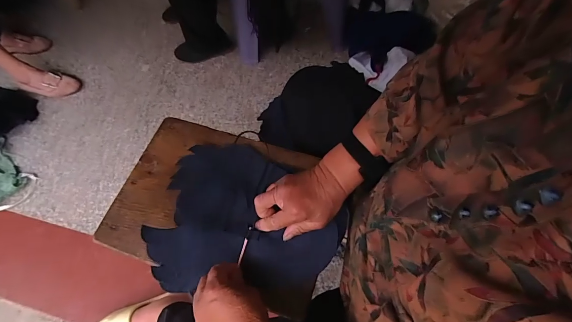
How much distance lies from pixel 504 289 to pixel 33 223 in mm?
1188

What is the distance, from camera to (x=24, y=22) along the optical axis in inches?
50.82

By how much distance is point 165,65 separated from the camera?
3.903ft

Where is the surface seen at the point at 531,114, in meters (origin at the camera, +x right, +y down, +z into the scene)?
(0.150, -0.029, 0.183)

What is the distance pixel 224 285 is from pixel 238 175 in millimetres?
169

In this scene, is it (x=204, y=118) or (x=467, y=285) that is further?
(x=204, y=118)

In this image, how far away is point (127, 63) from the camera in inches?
48.30

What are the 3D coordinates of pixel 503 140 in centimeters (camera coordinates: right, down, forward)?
(14.7, -1.4, 20.1)

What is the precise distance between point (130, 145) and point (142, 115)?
0.13 m

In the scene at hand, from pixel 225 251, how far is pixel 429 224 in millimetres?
264

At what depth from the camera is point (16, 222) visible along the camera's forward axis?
3.117ft

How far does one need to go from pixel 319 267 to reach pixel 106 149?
3.053 feet

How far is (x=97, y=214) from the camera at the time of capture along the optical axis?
93.5 centimetres

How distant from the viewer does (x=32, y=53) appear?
4.169ft

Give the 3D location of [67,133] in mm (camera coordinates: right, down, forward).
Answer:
(-767, -94, 1089)

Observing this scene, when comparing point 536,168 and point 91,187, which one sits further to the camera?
point 91,187

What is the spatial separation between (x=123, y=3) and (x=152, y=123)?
2.632 ft

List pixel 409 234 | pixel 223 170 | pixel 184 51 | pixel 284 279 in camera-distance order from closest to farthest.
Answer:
1. pixel 409 234
2. pixel 284 279
3. pixel 223 170
4. pixel 184 51

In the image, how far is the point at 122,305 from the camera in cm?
80.1

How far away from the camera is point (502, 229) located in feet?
0.61

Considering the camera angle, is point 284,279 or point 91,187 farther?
point 91,187

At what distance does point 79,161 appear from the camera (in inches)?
40.79

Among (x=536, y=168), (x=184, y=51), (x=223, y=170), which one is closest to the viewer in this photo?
(x=536, y=168)
